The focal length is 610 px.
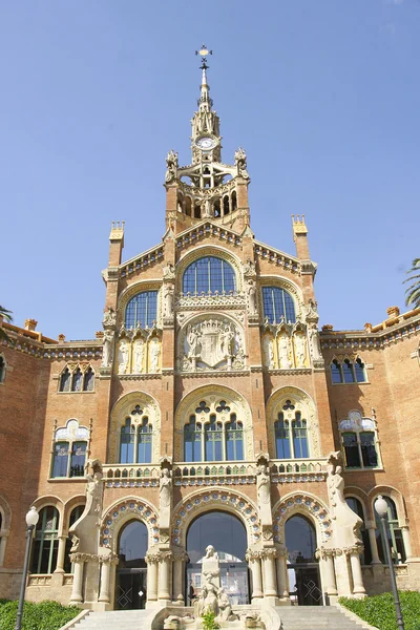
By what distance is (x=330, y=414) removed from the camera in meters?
35.5

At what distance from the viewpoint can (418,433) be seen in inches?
1428

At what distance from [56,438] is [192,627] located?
15.4 meters

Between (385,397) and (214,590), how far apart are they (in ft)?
56.6

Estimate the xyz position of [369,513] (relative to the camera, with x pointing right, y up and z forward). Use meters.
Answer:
(9.18, -11.48, 35.41)

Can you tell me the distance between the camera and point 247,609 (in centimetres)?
2852

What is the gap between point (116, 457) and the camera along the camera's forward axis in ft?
116

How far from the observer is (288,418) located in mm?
36406

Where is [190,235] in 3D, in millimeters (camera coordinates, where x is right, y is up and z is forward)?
(-1364, 5565, 43062)

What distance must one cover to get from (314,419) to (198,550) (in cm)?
983

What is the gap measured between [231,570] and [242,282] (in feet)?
58.5

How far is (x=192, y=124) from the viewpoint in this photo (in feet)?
199

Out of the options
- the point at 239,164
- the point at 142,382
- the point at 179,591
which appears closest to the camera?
the point at 179,591

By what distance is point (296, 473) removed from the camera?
33.5 metres

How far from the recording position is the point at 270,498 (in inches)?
1277

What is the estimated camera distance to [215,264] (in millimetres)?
42406

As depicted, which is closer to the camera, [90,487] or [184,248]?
[90,487]

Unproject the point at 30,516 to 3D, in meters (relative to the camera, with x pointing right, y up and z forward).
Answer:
(-6.53, -7.34, 22.39)

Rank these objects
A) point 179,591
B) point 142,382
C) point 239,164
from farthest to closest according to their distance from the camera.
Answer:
1. point 239,164
2. point 142,382
3. point 179,591

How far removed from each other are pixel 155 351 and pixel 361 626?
1914cm

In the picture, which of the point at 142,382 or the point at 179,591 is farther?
the point at 142,382

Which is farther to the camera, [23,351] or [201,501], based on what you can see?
[23,351]

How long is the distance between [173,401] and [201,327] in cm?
569
